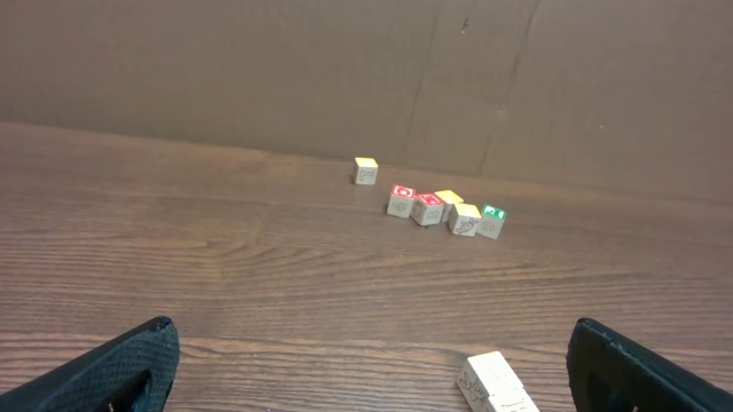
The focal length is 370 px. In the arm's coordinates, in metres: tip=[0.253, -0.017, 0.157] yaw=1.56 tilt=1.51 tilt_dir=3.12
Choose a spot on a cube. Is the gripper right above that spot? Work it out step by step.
Cube: pixel (464, 219)
Where the gripper would land: below the picture
Gap right in the picture ≈ 0.146 m
Gap up in the picture ≈ 0.328 m
Picture right, in the arm's axes = (cos(yaw), sin(yaw)) = (cos(1.56), sin(1.56)) = (0.011, 1.000)
Picture up, in the arm's axes = (-sin(yaw), cos(yaw)) = (-1.000, 0.011)
Move = gap right * picture right + gap up * picture up = 0.146 * (0.011, 1.000) + 0.328 * (-1.000, 0.011) = (-0.326, 0.150) m
Goal = tip + move = (0.253, -0.017) + (-0.326, 0.150) = (-0.073, 0.133) m
Length of the move = sqrt((-0.326)^2 + 0.150^2) = 0.359 m
Lined up (within 0.02 m)? 0.359 >= 0.02, so no
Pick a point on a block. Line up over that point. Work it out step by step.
Block: pixel (403, 195)
Where the gripper would land: below the picture
Gap right in the picture ≈ 0.069 m
Gap up in the picture ≈ 0.352 m
Picture right, in the arm's axes = (cos(yaw), sin(yaw)) = (cos(1.56), sin(1.56)) = (0.011, 1.000)
Picture up, in the arm's axes = (-sin(yaw), cos(yaw)) = (-1.000, 0.011)
Move = gap right * picture right + gap up * picture up = 0.069 * (0.011, 1.000) + 0.352 * (-1.000, 0.011) = (-0.351, 0.073) m
Goal = tip + move = (0.253, -0.017) + (-0.351, 0.073) = (-0.098, 0.056) m
Length of the move = sqrt((-0.351)^2 + 0.073^2) = 0.359 m
Lined up already (within 0.02 m)? 0.359 >= 0.02, so no
